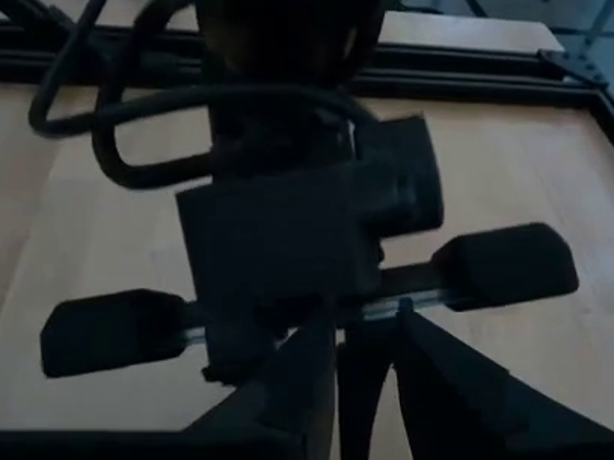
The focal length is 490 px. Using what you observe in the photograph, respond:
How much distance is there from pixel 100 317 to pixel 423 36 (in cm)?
51.3

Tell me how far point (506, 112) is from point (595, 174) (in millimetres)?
106

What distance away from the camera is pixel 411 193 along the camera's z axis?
0.118 metres

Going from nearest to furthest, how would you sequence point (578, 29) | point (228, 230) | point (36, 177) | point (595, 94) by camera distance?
point (228, 230), point (36, 177), point (595, 94), point (578, 29)

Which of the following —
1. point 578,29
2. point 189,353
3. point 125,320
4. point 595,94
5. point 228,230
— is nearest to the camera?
point 228,230

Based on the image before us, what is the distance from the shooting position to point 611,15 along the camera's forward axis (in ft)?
9.177

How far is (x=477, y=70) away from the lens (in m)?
0.521

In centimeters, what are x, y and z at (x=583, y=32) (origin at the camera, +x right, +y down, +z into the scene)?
(145.3, -103.8, 256.6)

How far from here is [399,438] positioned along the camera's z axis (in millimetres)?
276

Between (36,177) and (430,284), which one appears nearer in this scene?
(430,284)

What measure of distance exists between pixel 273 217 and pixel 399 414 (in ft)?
0.681

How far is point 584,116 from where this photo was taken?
509 mm

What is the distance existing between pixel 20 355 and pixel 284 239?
0.240m

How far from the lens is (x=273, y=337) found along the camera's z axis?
0.134 metres

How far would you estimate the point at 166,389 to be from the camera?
0.920 feet

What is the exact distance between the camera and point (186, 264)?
0.337 m

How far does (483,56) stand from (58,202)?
0.432 m

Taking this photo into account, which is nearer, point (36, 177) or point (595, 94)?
point (36, 177)

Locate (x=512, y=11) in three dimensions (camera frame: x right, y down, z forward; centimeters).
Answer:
(109.5, -116.5, 261.9)

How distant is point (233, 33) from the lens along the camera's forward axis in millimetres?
159

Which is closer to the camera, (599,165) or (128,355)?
(128,355)

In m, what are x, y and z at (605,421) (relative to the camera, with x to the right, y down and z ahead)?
(0.186, 0.119, 0.294)
